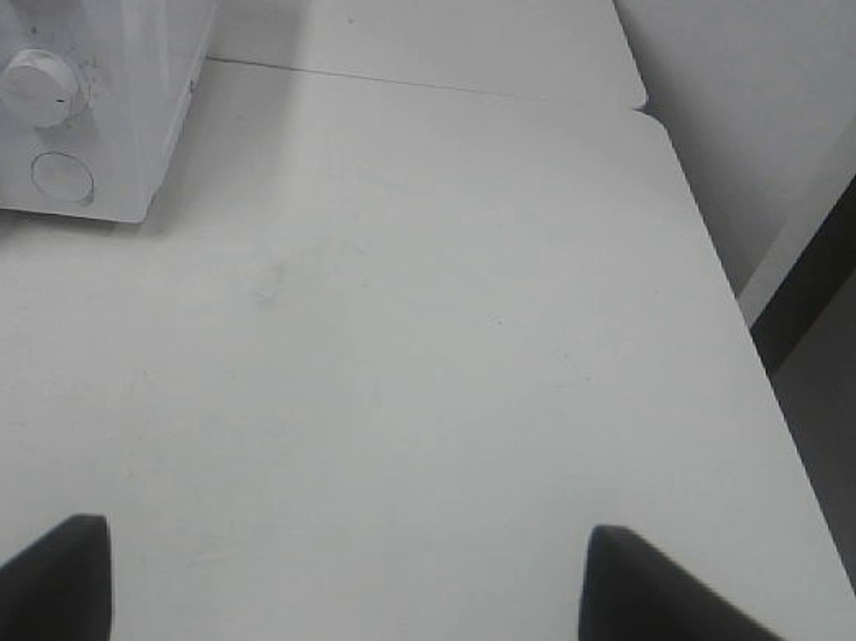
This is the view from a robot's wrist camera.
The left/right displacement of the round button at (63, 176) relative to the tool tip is 16 cm to the left.
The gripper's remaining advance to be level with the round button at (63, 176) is 39 cm.
